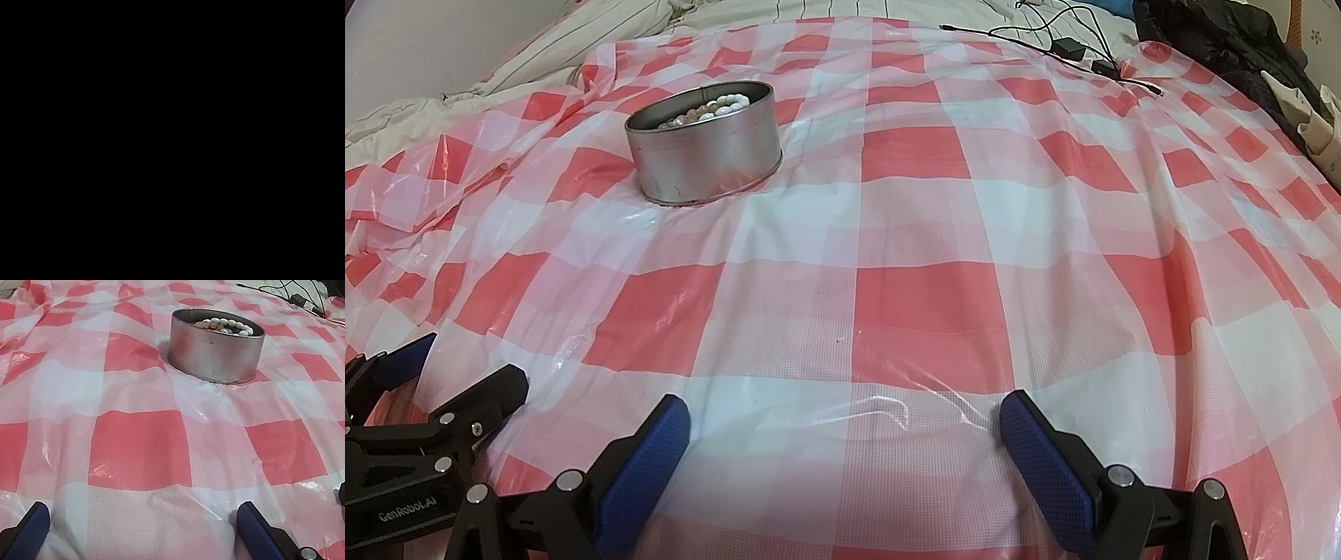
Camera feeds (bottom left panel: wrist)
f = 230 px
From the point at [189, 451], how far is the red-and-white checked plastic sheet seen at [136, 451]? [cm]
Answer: Best guess: 3.0 cm.
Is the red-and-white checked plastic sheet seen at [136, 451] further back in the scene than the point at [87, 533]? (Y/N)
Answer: Y
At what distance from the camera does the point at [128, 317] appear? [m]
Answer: Approximately 0.253 m.
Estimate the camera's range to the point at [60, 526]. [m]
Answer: Approximately 0.091 m.
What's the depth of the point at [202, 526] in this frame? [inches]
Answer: 3.9 in, roughly.
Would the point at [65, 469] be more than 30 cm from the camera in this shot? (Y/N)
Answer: N
